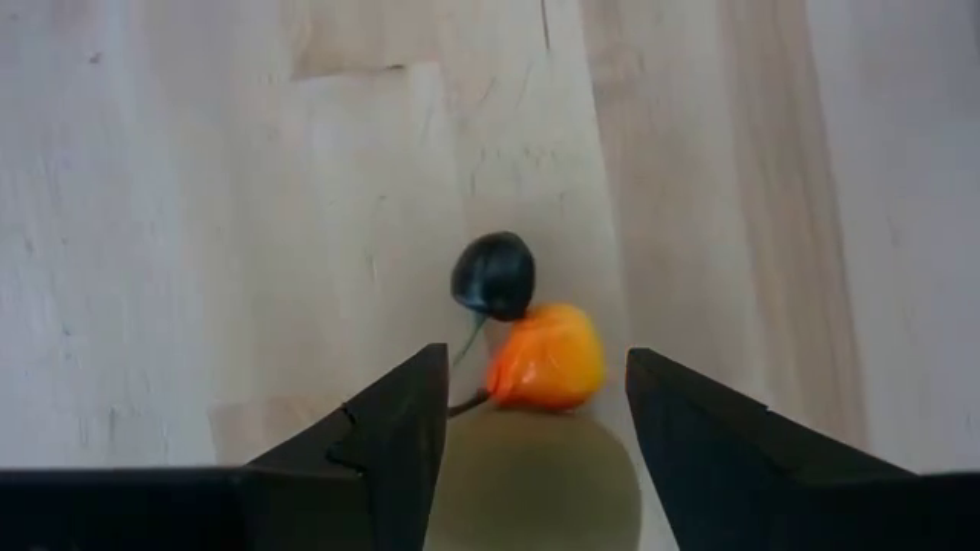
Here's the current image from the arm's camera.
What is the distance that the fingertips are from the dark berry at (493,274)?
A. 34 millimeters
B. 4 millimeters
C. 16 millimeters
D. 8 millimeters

A

